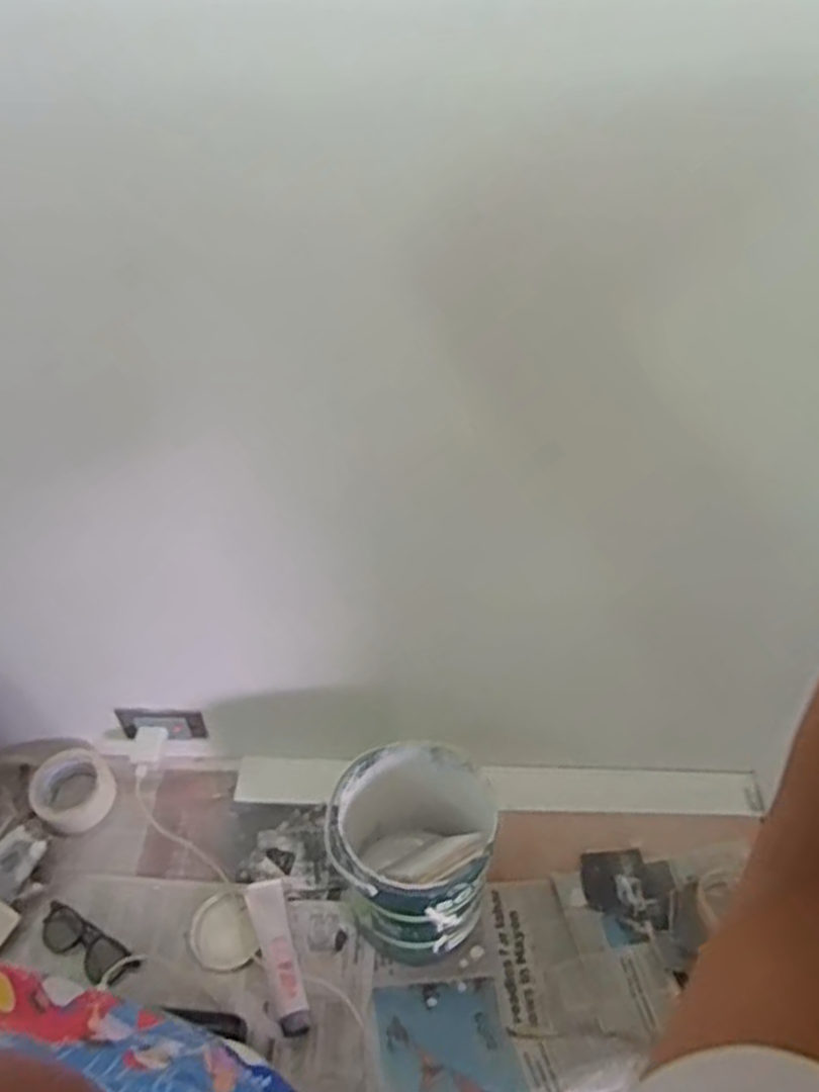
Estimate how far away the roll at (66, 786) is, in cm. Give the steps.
Endpoints: (28, 791), (117, 791)
Actual span ≈ 11.8 cm
Span in pixels = 117 - 28 = 89 px
Focal length ≈ 780 px
Distance = focal length · actual span / span in pixels = 780 · 11.8 / 89 = 103.4 cm
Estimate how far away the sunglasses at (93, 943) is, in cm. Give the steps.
Endpoints: (50, 903), (138, 967)
Actual span ≈ 12.8 cm
Span in pixels = √((138 - 50)² + (967 - 903)²) = 109 px
Distance = focal length · actual span / span in pixels = 780 · 12.8 / 109 = 91.6 cm
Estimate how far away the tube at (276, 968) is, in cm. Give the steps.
Endpoints: (261, 882), (295, 1037)
Actual span ≈ 18.3 cm
Span in pixels = √((295 - 261)² + (1037 - 882)²) = 159 px
Distance = focal length · actual span / span in pixels = 780 · 18.3 / 159 = 89.8 cm
